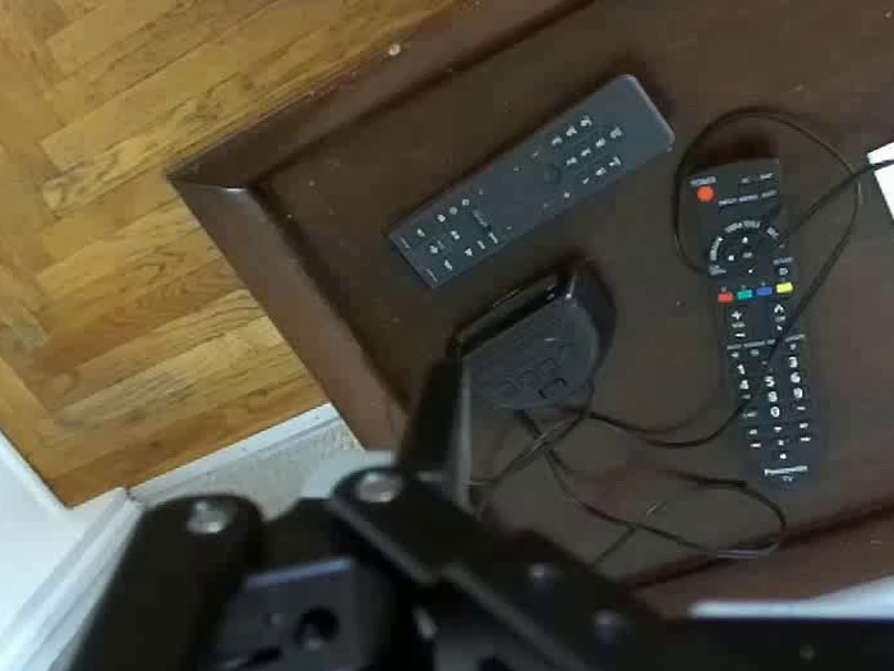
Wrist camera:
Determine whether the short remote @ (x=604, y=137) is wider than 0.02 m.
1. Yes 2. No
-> 1
